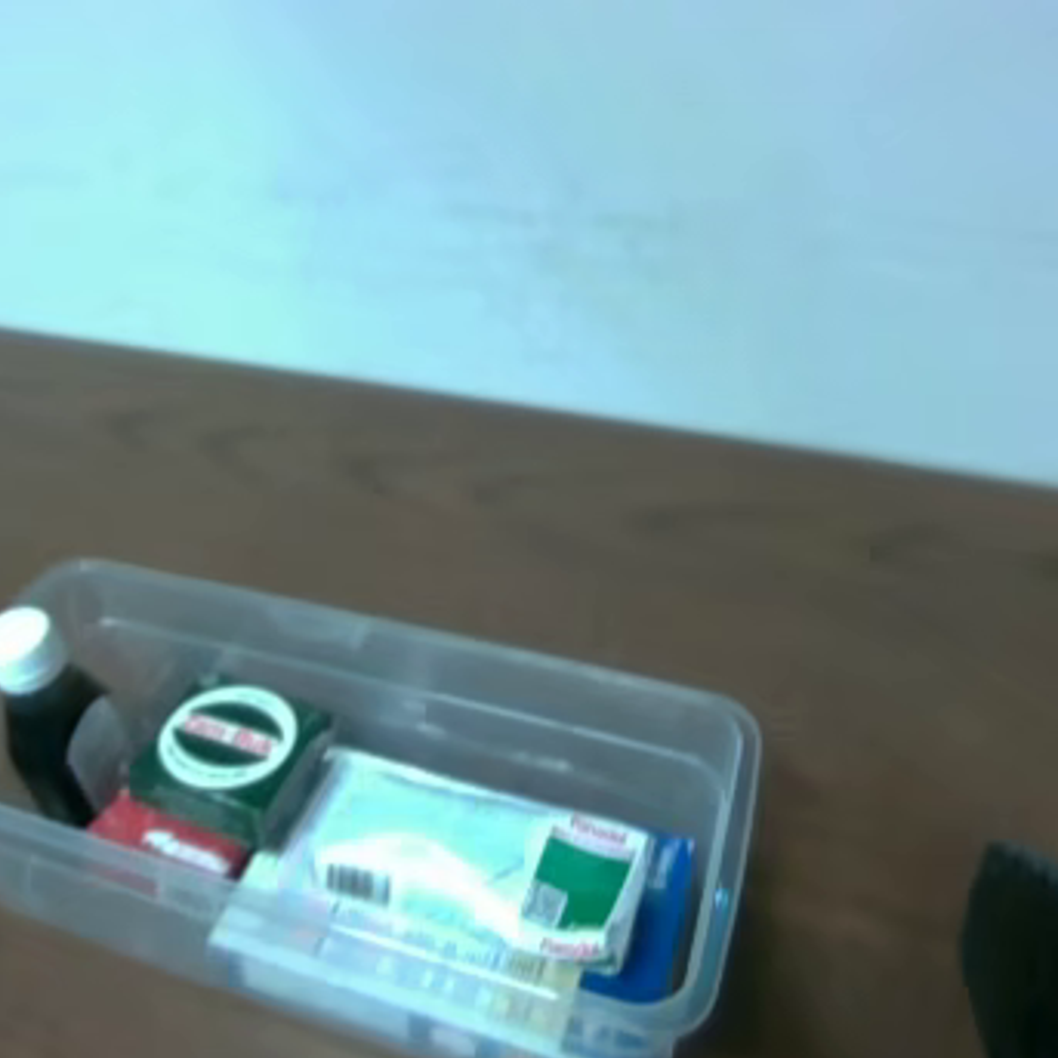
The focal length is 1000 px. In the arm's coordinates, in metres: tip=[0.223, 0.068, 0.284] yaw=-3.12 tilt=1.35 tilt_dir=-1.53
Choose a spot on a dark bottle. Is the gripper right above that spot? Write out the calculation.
Dark bottle: pixel (47, 689)
Where the gripper would land: below the picture
Error right in the picture ≈ -0.188 m
Error up in the picture ≈ 0.230 m
Picture right, in the arm's axes = (cos(yaw), sin(yaw)) = (cos(-3.12), sin(-3.12)) = (-1.000, -0.022)
Picture up, in the arm's axes = (-sin(yaw), cos(yaw)) = (0.022, -1.000)
Move = error right × picture right + error up × picture up = -0.188 × (-1.000, -0.022) + 0.230 × (0.022, -1.000) = (0.193, -0.226) m
Goal = tip + move = (0.223, 0.068) + (0.193, -0.226) = (0.416, -0.158) m
Distance to move = √(0.193² + (-0.226)²) = 0.297 m
Lined up (within 0.02 m)? 0.297 ≥ 0.02, so no
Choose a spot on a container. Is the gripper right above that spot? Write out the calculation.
Container: pixel (575, 735)
Where the gripper would land: below the picture
Error right in the picture ≈ 0.022 m
Error up in the picture ≈ 0.221 m
Picture right, in the arm's axes = (cos(yaw), sin(yaw)) = (cos(-3.12), sin(-3.12)) = (-1.000, -0.022)
Picture up, in the arm's axes = (-sin(yaw), cos(yaw)) = (0.022, -1.000)
Move = error right × picture right + error up × picture up = 0.022 × (-1.000, -0.022) + 0.221 × (0.022, -1.000) = (-0.017, -0.221) m
Goal = tip + move = (0.223, 0.068) + (-0.017, -0.221) = (0.206, -0.153) m
Distance to move = √((-0.017)² + (-0.221)²) = 0.222 m
Lined up (within 0.02 m)? 0.222 ≥ 0.02, so no
